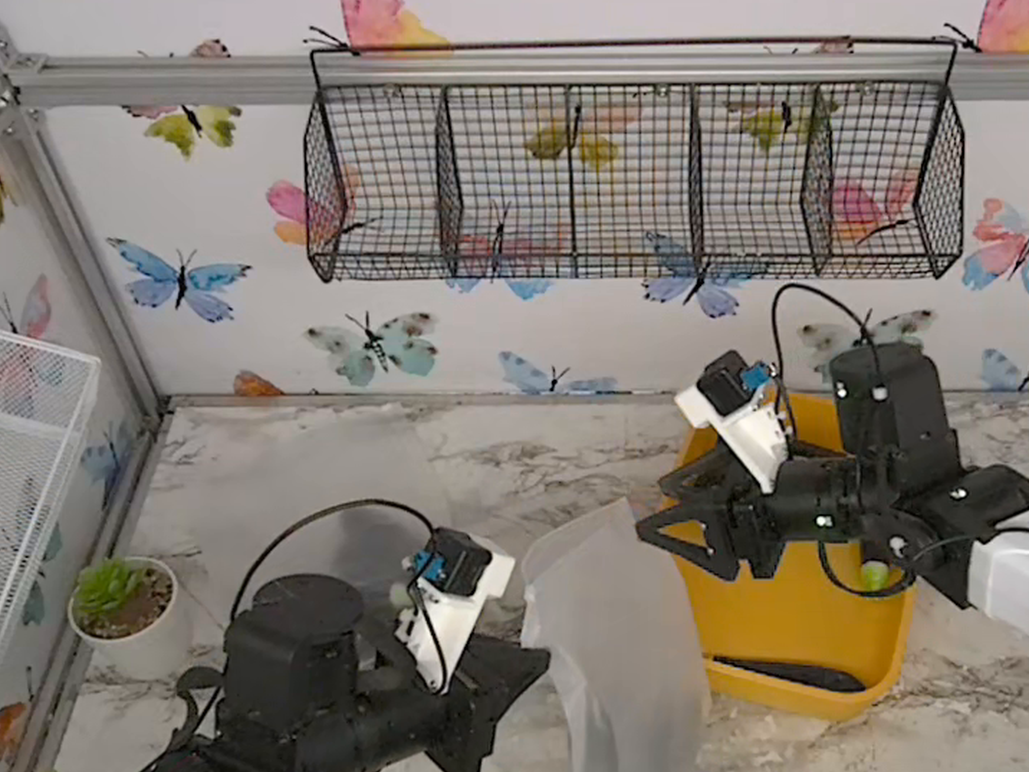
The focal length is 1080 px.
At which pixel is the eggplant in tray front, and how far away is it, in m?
(815, 677), 0.961 m
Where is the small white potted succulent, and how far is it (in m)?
(117, 608), 0.947 m
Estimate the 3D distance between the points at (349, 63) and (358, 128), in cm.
5.4
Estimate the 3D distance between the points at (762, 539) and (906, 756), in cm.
33.8
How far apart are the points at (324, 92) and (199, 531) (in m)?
0.46
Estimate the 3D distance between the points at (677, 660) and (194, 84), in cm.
65.4
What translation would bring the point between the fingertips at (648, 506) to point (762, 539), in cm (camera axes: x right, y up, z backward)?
7.5, -2.2, 7.4
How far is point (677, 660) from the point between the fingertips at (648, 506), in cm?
15.8
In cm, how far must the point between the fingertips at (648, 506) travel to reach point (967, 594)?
25.6
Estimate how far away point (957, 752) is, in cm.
96.0
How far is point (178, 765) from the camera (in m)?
0.55
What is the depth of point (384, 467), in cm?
118.8
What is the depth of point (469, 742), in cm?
63.3
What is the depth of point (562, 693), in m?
0.73
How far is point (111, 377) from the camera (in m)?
1.20
